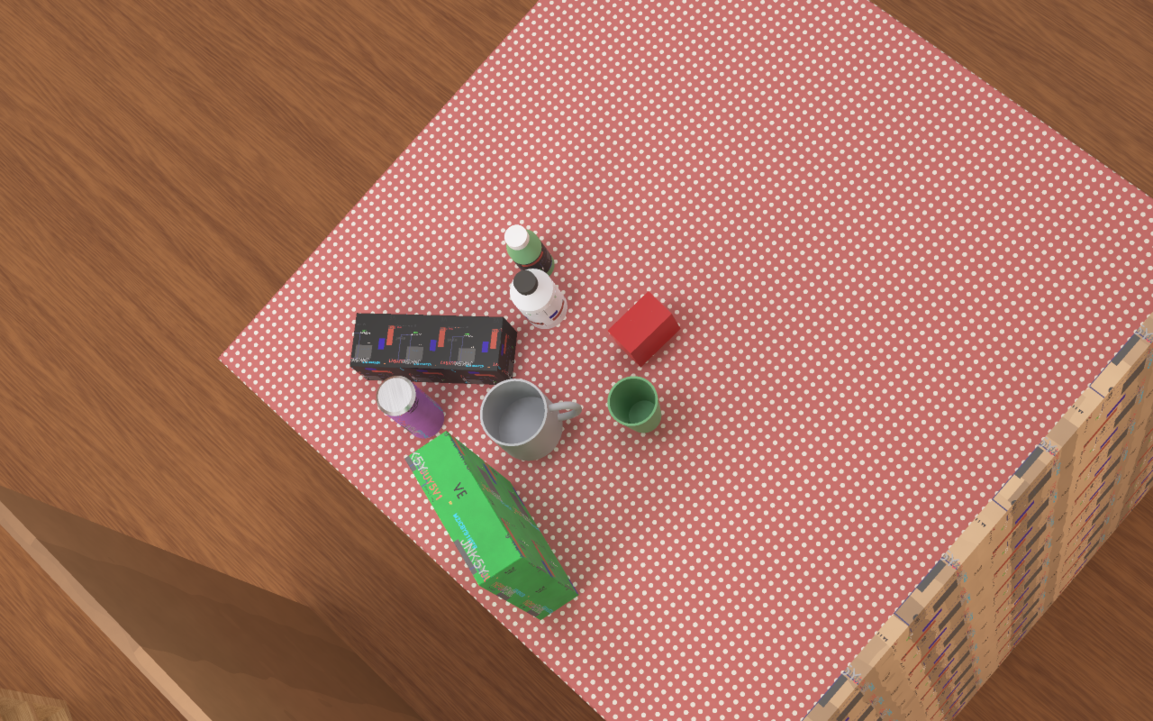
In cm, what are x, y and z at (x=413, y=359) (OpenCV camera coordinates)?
(-21.5, -0.2, 240.7)

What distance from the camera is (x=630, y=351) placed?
92.42 inches

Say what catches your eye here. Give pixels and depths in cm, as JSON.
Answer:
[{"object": "bottle", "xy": [528, 250], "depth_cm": 238.3}]

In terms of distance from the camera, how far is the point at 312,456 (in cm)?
348.0

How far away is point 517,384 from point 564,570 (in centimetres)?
24.7

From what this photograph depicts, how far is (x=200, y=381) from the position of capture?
3.575m

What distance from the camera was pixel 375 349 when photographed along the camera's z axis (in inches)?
95.38

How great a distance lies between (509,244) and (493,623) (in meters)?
1.136

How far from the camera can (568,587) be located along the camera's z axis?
2299 mm

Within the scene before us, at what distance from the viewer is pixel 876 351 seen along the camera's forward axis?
2.346 m

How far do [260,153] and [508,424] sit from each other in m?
1.456

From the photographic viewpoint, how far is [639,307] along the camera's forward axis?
7.746 feet

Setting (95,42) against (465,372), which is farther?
(95,42)

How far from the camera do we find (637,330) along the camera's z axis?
7.721 feet

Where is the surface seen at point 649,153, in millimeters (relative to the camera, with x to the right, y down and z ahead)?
(98, -281, 2490)

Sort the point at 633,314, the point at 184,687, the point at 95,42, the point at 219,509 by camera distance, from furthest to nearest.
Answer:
1. the point at 95,42
2. the point at 219,509
3. the point at 633,314
4. the point at 184,687

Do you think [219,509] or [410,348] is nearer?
[410,348]

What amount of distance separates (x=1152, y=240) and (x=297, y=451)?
1.755 m
